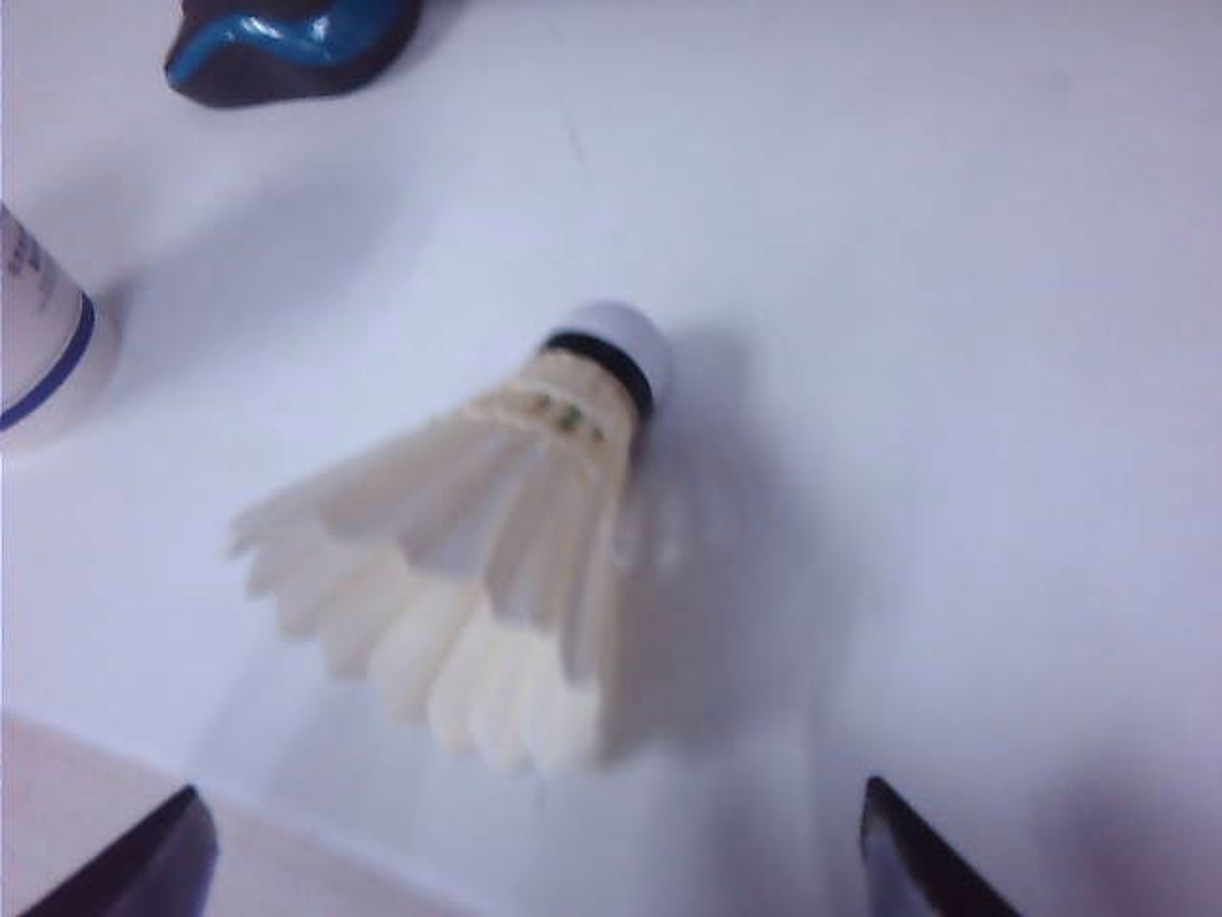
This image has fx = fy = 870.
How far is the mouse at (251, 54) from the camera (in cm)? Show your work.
Actual span ≈ 8.2 cm
Edges: (167, 54), (400, 54)
Span in pixels = 400 - 167 = 233 px
Depth = focal length · actual span / span in pixels = 870 · 8.2 / 233 = 30.6 cm
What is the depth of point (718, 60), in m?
0.247
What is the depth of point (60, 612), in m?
0.210
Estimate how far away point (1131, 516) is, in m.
0.144
